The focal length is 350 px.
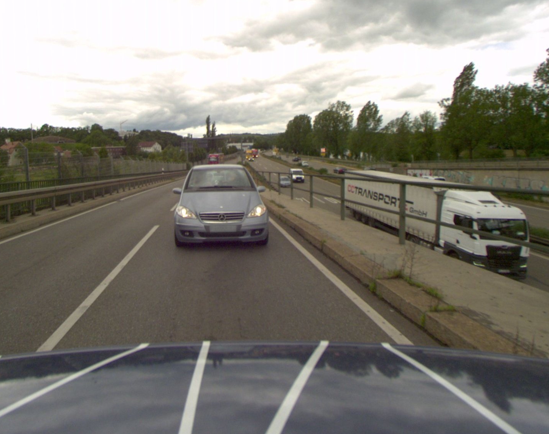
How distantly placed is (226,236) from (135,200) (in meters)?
12.0

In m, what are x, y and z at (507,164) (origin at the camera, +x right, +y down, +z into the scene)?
(31.41, -7.88, 55.71)

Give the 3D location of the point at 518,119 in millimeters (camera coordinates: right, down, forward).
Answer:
(33763, -14403, 56380)

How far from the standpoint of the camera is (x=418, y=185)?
22.2 metres

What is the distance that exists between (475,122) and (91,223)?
58.7m

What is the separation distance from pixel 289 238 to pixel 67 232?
18.5 ft

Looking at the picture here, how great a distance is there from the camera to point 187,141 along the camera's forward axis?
68153 millimetres

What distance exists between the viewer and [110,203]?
14782 millimetres

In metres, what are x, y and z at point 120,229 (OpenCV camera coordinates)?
(-4.17, 0.36, 8.85)

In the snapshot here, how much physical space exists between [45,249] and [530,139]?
249 feet

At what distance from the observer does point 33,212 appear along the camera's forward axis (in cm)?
921

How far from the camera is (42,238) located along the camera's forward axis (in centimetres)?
771

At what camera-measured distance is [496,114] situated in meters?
53.7

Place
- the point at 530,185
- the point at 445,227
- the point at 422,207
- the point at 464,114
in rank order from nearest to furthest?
the point at 445,227 < the point at 422,207 < the point at 530,185 < the point at 464,114

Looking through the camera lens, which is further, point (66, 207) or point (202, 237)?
point (66, 207)

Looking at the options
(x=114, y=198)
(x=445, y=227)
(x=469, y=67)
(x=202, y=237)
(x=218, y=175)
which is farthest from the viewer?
(x=469, y=67)

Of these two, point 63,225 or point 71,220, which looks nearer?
point 63,225

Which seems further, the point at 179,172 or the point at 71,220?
the point at 179,172

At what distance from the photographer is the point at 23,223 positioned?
8.70 metres

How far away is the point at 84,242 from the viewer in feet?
24.0

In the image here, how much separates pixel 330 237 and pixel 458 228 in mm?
14521

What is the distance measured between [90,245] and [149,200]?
9.95 m

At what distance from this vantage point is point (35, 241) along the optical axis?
290 inches
